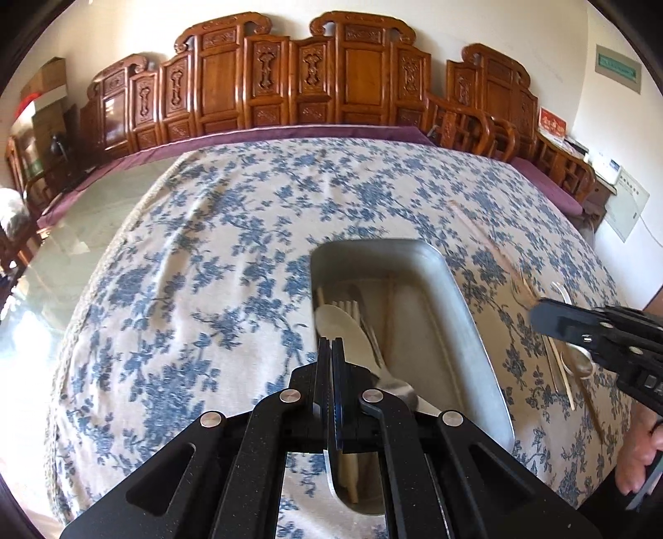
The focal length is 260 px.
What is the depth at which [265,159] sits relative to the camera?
1.547 ft

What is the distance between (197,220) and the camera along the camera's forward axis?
324mm

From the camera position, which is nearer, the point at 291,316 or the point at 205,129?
the point at 291,316

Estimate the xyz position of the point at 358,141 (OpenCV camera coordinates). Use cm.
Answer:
(6.9, -35.2, 56.7)

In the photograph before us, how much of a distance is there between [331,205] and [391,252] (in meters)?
0.151

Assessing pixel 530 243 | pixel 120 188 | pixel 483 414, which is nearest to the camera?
pixel 483 414

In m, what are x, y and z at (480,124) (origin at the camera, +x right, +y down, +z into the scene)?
(0.525, -0.555, 0.655)

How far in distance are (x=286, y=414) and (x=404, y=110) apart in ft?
4.471

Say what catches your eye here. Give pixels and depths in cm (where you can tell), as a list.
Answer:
- white spoon [580, 361]
- tray [429, 318]: 23.5 cm
- metal fork [398, 386]: 17.2 cm
- pale flat spoon [344, 328]: 20.1 cm
- blue-flowered cloth [207, 248]: 29.0 cm

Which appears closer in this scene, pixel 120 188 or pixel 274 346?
pixel 274 346

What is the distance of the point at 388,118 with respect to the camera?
3.451ft

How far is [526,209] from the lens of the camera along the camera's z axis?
418 millimetres

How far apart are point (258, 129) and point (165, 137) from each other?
0.554 metres

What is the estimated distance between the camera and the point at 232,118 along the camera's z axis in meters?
0.996

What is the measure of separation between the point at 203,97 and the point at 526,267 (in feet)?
4.674

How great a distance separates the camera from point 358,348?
197mm

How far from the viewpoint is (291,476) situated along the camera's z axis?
0.141m

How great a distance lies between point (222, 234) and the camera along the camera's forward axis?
0.307m
